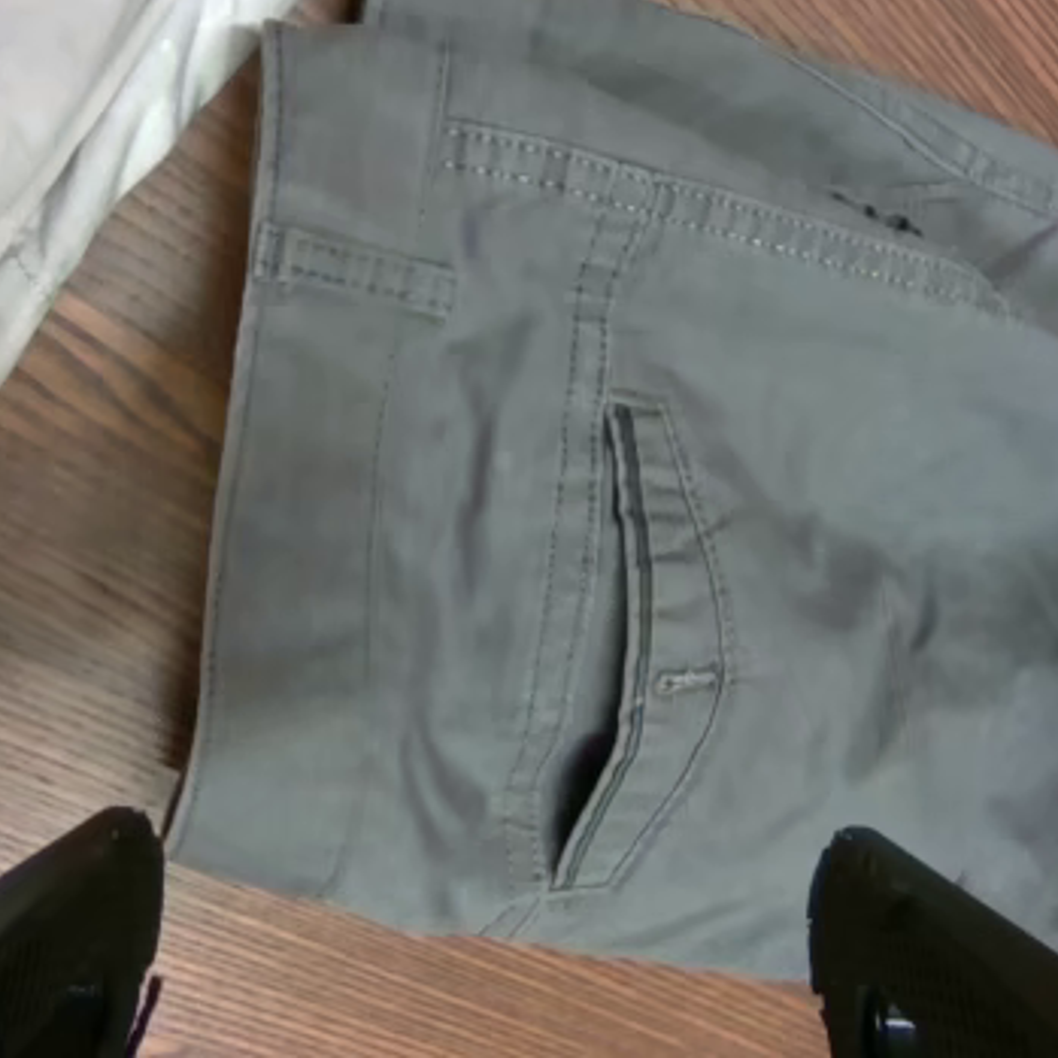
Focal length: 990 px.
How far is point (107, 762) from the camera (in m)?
0.244
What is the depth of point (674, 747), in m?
0.239
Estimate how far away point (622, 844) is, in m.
0.247
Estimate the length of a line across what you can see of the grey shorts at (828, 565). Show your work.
Actual span ≈ 27.2 cm
Edges: (772, 975), (894, 86)
Apparent span = √((894 - 772)² + (975 - 86)²) = 897 px
